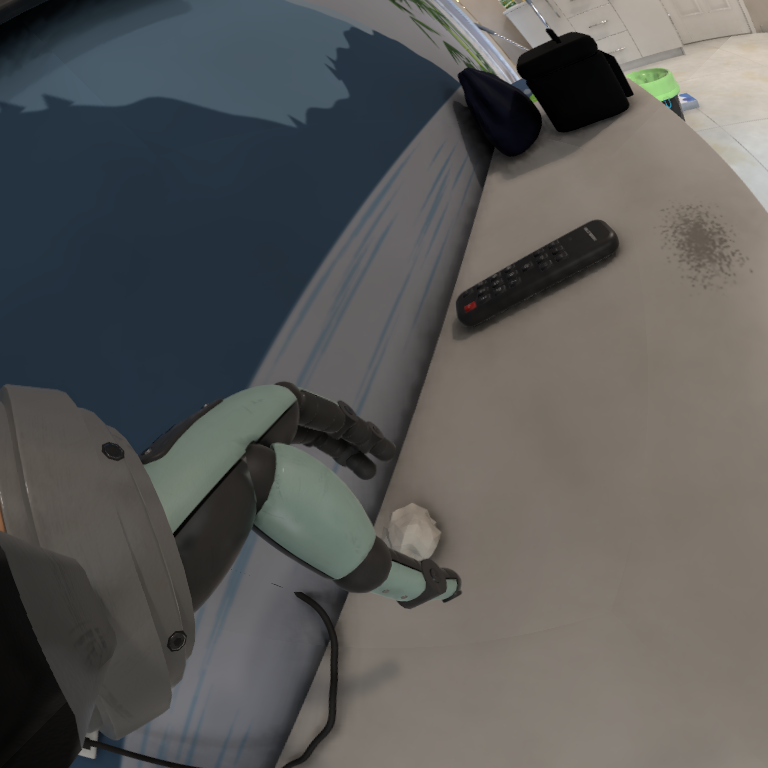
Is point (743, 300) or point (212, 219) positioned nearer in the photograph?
point (743, 300)

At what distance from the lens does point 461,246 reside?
1.420ft

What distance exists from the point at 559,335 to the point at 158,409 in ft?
0.954

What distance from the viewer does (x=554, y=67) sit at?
297mm

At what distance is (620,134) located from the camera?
292 mm

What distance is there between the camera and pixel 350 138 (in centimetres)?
31.4

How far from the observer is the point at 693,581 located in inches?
3.61

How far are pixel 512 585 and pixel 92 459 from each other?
0.204 metres

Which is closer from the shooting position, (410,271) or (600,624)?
(600,624)

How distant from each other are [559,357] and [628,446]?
8.9 centimetres

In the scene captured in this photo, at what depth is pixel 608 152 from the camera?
0.294 metres

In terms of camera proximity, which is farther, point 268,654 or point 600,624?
point 268,654

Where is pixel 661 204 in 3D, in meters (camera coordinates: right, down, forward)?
(0.260, -0.168, 0.206)

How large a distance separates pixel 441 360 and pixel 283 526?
0.270m

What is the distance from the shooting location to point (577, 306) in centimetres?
23.5

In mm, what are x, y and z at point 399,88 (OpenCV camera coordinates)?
(25, -477, 395)

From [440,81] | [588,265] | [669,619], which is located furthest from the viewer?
[440,81]

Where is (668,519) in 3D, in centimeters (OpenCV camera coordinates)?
(14.6, 7.0, 11.9)

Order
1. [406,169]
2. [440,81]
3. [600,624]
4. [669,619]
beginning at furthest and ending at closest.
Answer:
1. [440,81]
2. [406,169]
3. [600,624]
4. [669,619]

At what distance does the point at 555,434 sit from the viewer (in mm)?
198

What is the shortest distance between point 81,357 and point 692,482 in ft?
1.167

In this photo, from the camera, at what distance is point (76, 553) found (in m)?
0.023

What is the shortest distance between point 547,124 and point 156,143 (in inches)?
25.56
